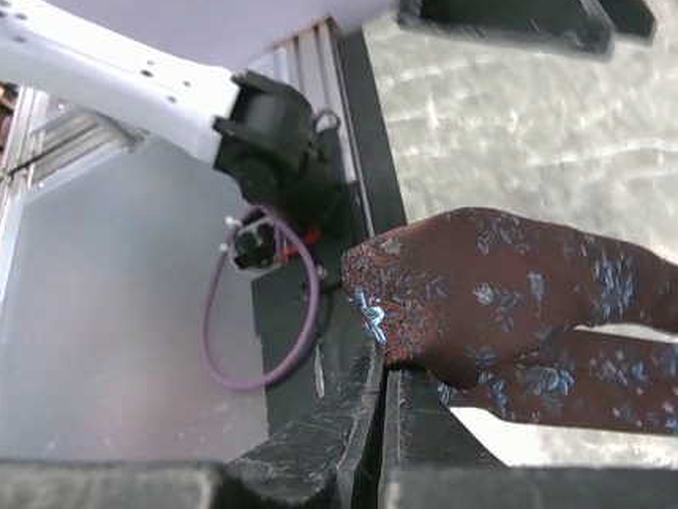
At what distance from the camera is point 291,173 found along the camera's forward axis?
21.00 inches

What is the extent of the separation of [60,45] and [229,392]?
0.309 meters

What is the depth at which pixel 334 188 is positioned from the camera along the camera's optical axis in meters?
0.604

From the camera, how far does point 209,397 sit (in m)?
0.580

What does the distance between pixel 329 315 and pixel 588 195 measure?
9.62 inches

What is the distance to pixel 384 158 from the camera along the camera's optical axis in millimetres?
628

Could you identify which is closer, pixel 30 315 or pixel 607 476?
pixel 607 476

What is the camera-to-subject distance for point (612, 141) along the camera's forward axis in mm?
500

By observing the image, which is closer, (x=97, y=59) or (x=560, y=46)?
(x=560, y=46)

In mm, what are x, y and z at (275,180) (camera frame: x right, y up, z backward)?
(-52, 62, -540)

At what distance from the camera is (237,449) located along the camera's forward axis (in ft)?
1.754

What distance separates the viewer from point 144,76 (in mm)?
497

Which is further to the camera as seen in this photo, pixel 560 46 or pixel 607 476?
pixel 560 46

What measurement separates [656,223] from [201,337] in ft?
1.399

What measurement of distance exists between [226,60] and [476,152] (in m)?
0.410

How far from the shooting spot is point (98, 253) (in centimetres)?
78.8

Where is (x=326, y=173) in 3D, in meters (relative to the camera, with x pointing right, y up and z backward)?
(-0.011, 0.077, -0.603)

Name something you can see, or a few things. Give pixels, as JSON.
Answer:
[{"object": "patterned fabric", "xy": [590, 316]}]
